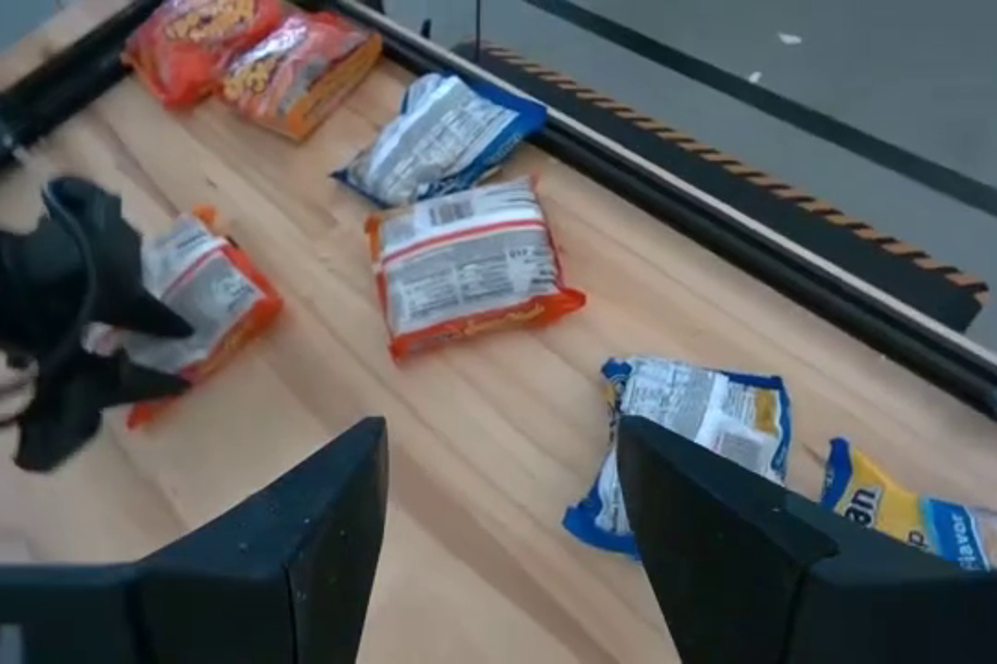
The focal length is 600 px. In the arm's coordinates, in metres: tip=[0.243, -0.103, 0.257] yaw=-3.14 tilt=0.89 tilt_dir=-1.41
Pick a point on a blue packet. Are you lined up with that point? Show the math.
Blue packet: pixel (455, 131)
Going straight down, the gripper lands at: (560, 596)
Gap right in the image ~ -0.051 m
Gap up in the image ~ 0.320 m
Image right, in the arm's axes = (cos(yaw), sin(yaw)) = (cos(-3.14), sin(-3.14)) = (-1.000, -0.002)
Image up, in the arm's axes = (-sin(yaw), cos(yaw)) = (0.002, -1.000)
Move = gap right * image right + gap up * image up = -0.051 * (-1.000, -0.002) + 0.320 * (0.002, -1.000) = (0.052, -0.320) m
Goal = tip + move = (0.243, -0.103) + (0.052, -0.320) = (0.295, -0.423) m
Length of the move = sqrt(0.052**2 + (-0.320)**2) = 0.324 m
Lined up (within 0.02 m)? 0.324 >= 0.02, so no
